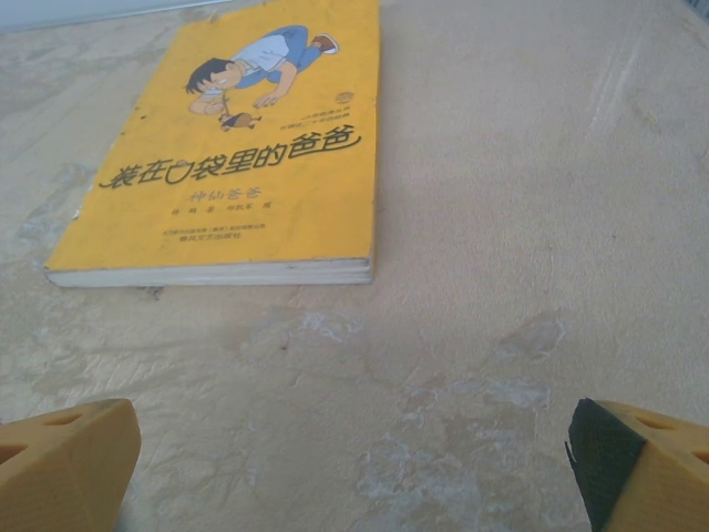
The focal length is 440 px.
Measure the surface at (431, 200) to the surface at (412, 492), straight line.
Around 123 mm
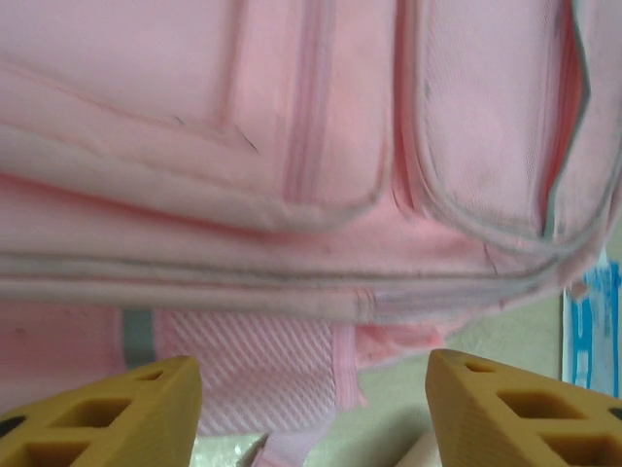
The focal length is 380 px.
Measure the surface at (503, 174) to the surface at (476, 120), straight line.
Around 28 mm
